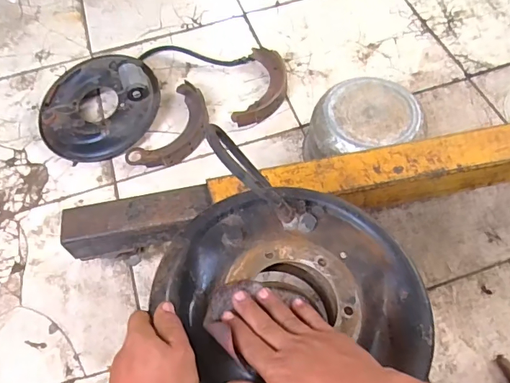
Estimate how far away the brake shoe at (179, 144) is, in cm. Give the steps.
Edges: (193, 85), (131, 165)
Physical size across the line of sight ≈ 22.0 cm
Apparent size = √((193 − 131)² + (165 − 85)²) = 101 px
Focal length ≈ 440 px
Distance from the camera = focal length × physical size ÷ apparent size = 440 × 22.0 ÷ 101 = 95.8 cm
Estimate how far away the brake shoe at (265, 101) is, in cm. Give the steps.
Edges: (265, 48), (240, 126)
Physical size across the line of sight ≈ 18.6 cm
Apparent size = √((265 − 240)² + (126 − 48)²) = 82 px
Distance from the camera = focal length × physical size ÷ apparent size = 440 × 18.6 ÷ 82 = 99.8 cm
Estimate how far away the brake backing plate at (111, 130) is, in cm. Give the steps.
Edges: (40, 108), (158, 108)
Physical size across the line of sight ≈ 26.0 cm
Apparent size = 158 − 40 = 118 px
Distance from the camera = focal length × physical size ÷ apparent size = 440 × 26.0 ÷ 118 = 96.9 cm
